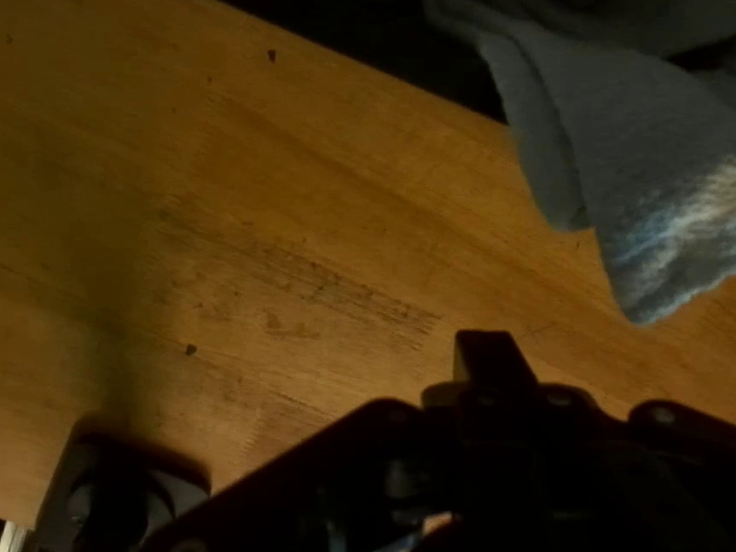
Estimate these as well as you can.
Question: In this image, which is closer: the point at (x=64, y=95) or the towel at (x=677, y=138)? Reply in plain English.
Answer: In this photo, of the point at (x=64, y=95) and the towel at (x=677, y=138), the one closer to the camera is the towel at (x=677, y=138).

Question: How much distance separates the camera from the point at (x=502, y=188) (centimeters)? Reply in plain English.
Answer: The camera is separated from the point at (x=502, y=188) by 27.7 cm.

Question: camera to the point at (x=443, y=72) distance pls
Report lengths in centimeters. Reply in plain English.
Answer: The camera is separated from the point at (x=443, y=72) by 12.8 cm.

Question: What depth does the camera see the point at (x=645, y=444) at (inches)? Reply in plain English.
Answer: Measured from the camera, the point at (x=645, y=444) is 4.5 in away.

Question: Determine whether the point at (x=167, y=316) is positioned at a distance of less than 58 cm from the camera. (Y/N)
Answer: Y

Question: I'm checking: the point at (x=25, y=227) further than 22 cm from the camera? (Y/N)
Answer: Y

